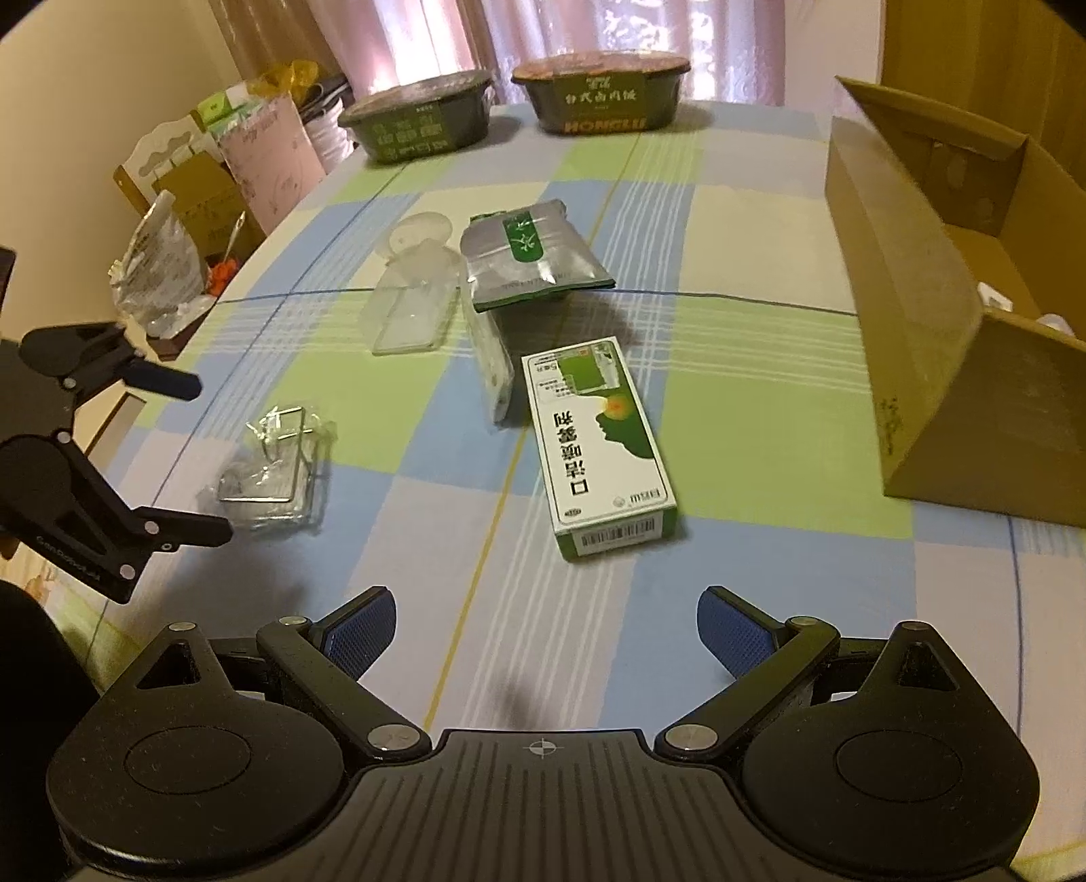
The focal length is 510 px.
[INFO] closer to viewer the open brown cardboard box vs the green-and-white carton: open brown cardboard box
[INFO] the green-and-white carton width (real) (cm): 5.5
